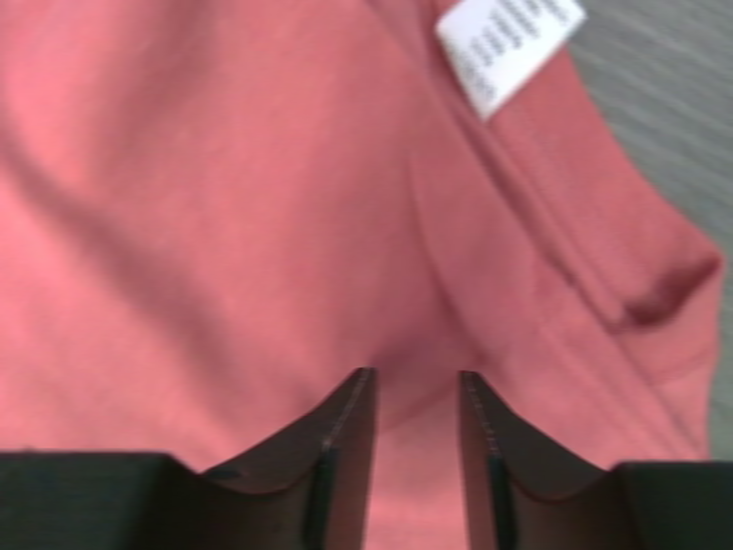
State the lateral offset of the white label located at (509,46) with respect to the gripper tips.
2.5 centimeters right
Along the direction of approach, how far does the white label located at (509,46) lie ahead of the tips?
5.8 centimeters
